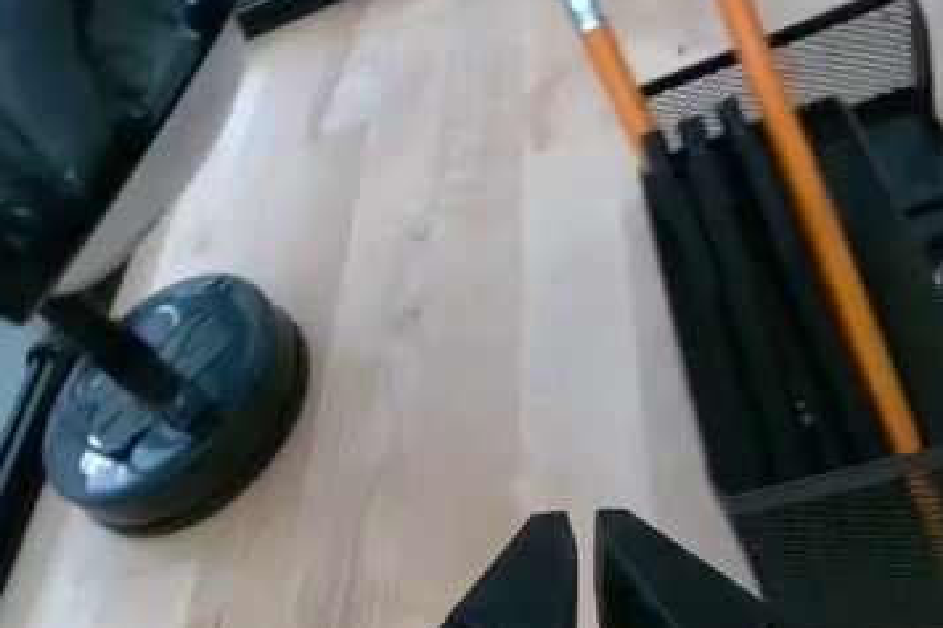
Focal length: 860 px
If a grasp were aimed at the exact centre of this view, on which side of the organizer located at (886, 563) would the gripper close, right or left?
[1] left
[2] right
1
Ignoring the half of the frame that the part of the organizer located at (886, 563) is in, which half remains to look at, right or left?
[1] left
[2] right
1
